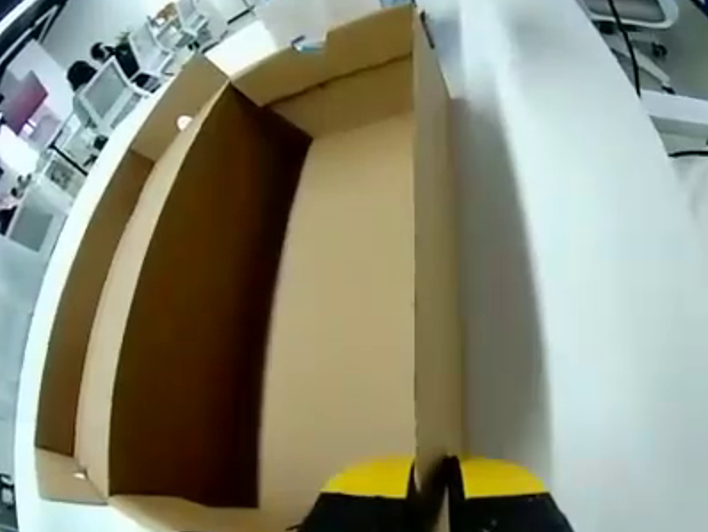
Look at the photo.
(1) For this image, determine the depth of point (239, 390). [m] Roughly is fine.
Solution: Depth: 0.23 metres.
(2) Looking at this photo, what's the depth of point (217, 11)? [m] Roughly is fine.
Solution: It's roughly 3.64 metres from the lens.
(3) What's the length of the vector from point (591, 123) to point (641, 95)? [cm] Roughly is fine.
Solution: Approximately 20 centimetres.
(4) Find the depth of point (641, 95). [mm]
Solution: Its depth is about 289 millimetres.
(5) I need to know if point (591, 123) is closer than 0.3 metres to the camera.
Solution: yes
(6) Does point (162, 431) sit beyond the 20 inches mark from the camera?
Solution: no
